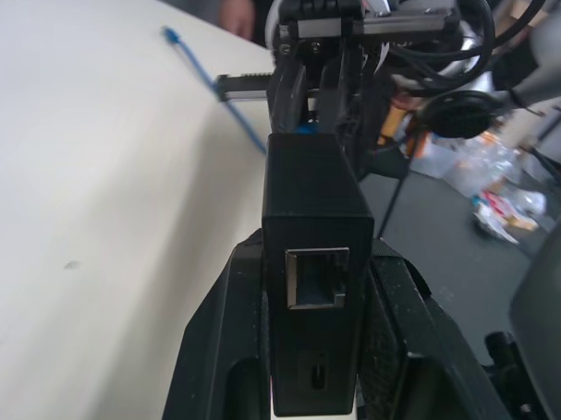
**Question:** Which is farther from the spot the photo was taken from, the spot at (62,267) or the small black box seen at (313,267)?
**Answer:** The spot at (62,267) is the more distant one.

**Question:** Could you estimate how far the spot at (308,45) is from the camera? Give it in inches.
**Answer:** Its depth is about 6.3 in.

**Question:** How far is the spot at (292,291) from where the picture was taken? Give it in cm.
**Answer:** The depth is 7.2 cm.

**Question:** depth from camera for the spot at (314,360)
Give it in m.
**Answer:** Estimated at 0.079 m.

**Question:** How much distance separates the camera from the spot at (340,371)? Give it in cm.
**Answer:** Close to 8.0 cm.

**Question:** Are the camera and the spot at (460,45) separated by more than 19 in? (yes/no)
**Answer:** no

